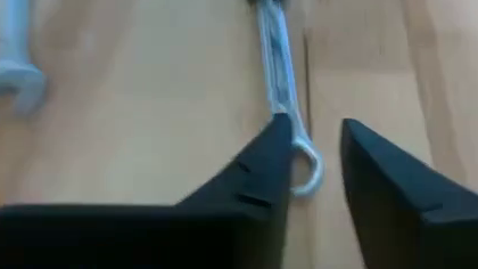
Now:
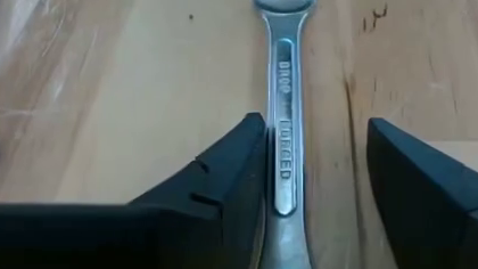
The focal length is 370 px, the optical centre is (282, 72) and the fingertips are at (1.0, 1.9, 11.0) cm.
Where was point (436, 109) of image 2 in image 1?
[366, 52]
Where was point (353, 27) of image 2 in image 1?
out of view
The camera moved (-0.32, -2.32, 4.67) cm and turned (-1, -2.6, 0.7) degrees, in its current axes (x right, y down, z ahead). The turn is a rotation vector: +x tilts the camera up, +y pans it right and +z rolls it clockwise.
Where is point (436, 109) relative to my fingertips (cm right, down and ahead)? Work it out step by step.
In image 1: (366, 52)
Lens distortion: small
Without the rotation = (366, 52) rotated by (1, 2.6, -0.7) degrees = (384, 44)
Shift in y = 44 - 109 = -65 px
Pixels from centre = 44 - 72 = -28 px
Depth = (focal length * move down - pixels from centre * move ahead) / shift = (370 * (-2.32) - (-28) * 4.67) / (-65) = (-858.4 - (-130.76)) / (-65) = -727.64 / (-65) = 11.2 cm
Right of the camera = (x - centre x) * depth / focal length = (436 - 282) * 11.2 / 370 = 4.7 cm
Down from the camera = (y - centre y) * depth / focal length = (109 - 72) * 11.2 / 370 = 1.1 cm
From the fingertips = (right, down, depth) - fingertips = (4.7, 1.1, 11.2) - (1.0, 1.9, 11.0) = (3.7, -0.8, 0.2) cm
If I closed now, would that point be between the fingertips? maybe
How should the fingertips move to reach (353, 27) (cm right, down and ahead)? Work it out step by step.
In image 1: out of view, so can't triangulate
Depth by eye ≈ 13.3 cm
Right of the camera = (x - centre x) * depth / focal length = (353 - 282) * 13.3 / 370 = 2.6 cm
Down from the camera = (y - centre y) * depth / focal length = (27 - 72) * 13.3 / 370 = -1.6 cm
From the fingertips = (right, down, depth) - fingertips = (2.6, -1.6, 13.3) - (1.0, 1.9, 11.0) = (1.6, -3.5, 2.3) cm
If I closed now, would that point be between the fingertips? no
